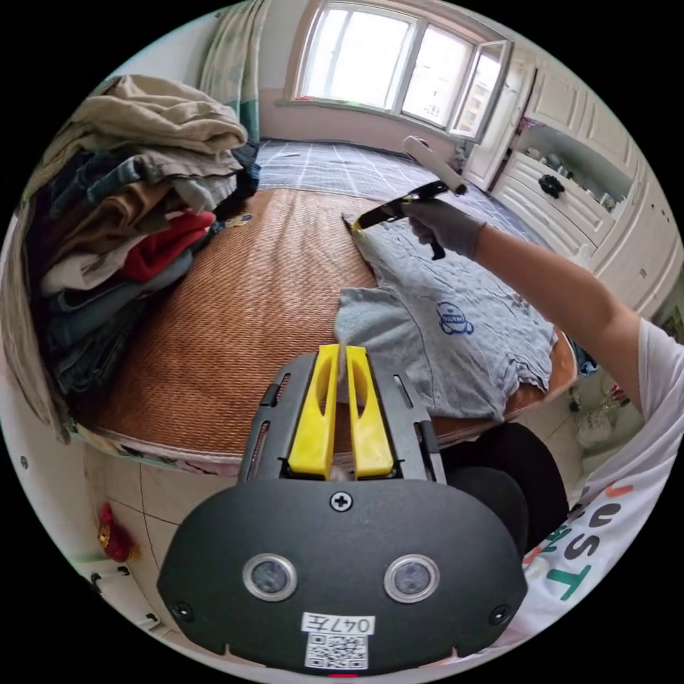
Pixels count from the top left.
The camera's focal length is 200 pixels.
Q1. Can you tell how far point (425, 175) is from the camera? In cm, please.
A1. 182.1

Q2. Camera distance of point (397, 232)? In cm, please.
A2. 75.6

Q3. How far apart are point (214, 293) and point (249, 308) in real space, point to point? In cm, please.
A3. 11.3

